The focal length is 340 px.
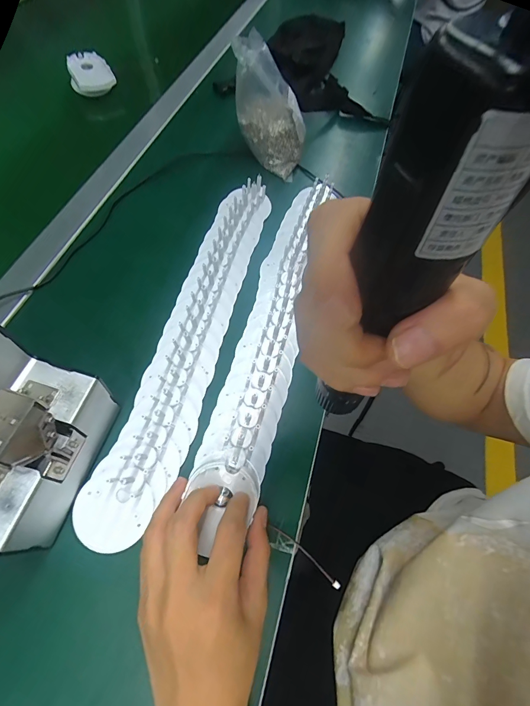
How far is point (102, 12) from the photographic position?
1.00m

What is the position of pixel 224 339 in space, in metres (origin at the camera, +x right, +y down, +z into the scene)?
(-0.044, -0.014, 0.368)

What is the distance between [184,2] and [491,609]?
1.39 metres

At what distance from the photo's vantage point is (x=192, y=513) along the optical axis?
233 mm

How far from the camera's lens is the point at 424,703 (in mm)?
287

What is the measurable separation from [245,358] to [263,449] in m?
0.10

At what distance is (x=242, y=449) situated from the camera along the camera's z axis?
31.2cm

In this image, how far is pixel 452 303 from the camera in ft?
0.40

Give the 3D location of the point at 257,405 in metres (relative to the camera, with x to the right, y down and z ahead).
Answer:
(-0.008, 0.051, 0.330)

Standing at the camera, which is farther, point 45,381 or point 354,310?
point 45,381

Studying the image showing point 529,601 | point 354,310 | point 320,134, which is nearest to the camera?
point 354,310

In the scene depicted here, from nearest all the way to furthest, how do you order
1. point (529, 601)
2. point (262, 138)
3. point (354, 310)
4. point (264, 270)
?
point (354, 310) → point (529, 601) → point (264, 270) → point (262, 138)

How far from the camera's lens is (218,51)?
0.54 meters

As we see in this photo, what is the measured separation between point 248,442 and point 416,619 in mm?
232

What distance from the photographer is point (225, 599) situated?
206mm

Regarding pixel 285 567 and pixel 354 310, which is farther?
pixel 285 567

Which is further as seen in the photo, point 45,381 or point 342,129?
point 342,129

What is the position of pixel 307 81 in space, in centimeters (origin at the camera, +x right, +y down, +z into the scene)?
(8.1, -51.3, 64.1)

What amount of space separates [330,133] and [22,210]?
0.56 meters

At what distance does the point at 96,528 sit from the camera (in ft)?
0.91

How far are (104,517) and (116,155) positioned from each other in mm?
477

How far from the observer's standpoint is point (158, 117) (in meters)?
0.55

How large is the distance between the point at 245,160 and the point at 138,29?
90.8 cm
